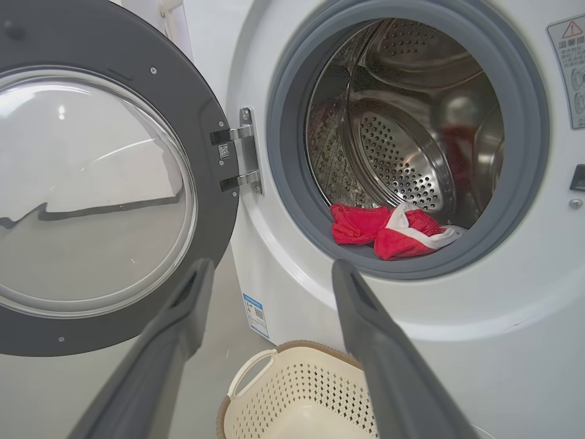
closer to camera (the point at x=536, y=117 vs the point at x=547, y=417): The point at x=536, y=117
range to the point at x=563, y=374: 12 inches
the point at x=53, y=352 camera depth: 14 inches
measured depth of the point at x=465, y=298: 14 inches
distant one of the point at x=180, y=213, the point at x=69, y=162: The point at x=180, y=213
